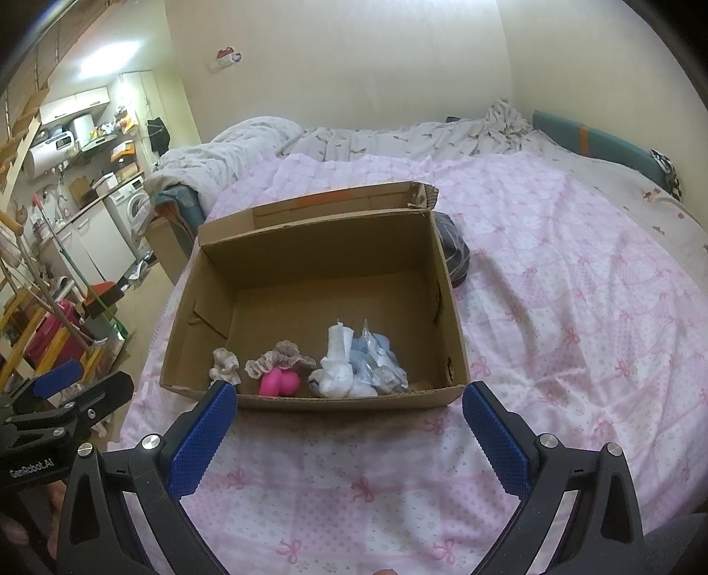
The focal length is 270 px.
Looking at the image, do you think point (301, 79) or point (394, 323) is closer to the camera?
point (394, 323)

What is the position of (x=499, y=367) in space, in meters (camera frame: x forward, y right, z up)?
(0.269, 0.166, -0.069)

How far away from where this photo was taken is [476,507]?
0.523 feet

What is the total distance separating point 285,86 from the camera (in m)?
1.22

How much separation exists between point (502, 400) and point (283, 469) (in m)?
0.23

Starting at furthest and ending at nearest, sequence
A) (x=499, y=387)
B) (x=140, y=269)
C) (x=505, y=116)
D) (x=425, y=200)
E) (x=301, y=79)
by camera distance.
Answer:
(x=140, y=269), (x=301, y=79), (x=505, y=116), (x=425, y=200), (x=499, y=387)

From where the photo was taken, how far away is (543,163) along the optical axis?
2.246 ft

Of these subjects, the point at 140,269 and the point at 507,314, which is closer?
the point at 507,314

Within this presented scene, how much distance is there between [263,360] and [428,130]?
54.01 inches

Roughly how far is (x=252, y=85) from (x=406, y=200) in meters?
1.60

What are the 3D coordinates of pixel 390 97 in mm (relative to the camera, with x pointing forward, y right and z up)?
(1274, 233, 1261)

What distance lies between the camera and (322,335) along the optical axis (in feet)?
1.08

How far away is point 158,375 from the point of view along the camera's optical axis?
337 mm

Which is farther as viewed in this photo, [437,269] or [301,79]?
[301,79]

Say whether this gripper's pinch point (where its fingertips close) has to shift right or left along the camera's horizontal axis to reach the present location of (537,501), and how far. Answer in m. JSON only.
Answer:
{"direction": "right", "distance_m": 0.043}

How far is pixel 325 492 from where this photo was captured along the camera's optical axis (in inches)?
8.08

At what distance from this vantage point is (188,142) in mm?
2614

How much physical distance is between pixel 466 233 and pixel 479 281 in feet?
0.40

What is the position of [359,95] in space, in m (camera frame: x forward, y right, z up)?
(1.275, 0.043, 1.271)

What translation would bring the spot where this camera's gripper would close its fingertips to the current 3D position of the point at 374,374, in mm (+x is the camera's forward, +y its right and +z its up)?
(97, 18, -21)

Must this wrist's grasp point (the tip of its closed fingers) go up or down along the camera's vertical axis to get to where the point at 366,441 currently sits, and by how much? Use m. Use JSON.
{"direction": "down", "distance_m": 0.089}

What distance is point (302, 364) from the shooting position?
0.30 metres

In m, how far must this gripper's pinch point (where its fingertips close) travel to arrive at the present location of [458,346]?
0.11

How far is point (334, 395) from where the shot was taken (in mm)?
205

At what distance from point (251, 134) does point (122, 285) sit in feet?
6.56

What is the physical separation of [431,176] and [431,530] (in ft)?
2.47

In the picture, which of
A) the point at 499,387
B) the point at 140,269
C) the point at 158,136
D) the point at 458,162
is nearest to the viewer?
the point at 499,387
